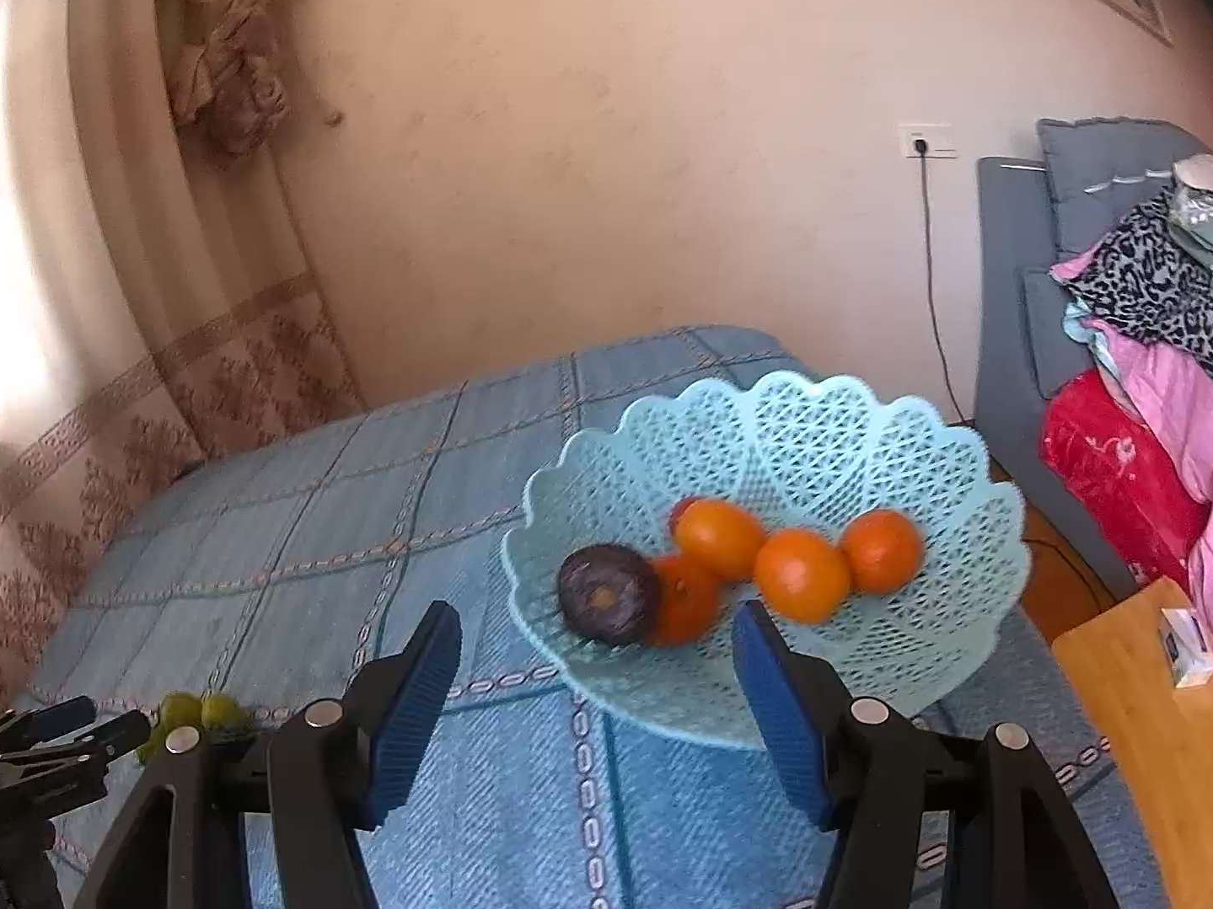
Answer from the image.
the dark purple fruit seen at (604, 583) width (real) (cm): 3.8
Euclidean distance the dark purple fruit seen at (604, 583) to the blue cloth seen at (566, 864) (cm): 10.6
viewer distance to the light blue lattice basket (cm): 26.9
